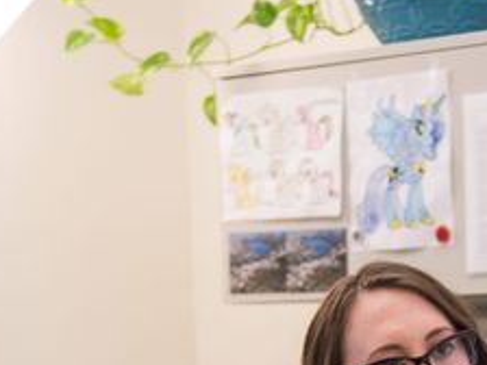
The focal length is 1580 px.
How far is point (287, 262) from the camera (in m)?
2.49
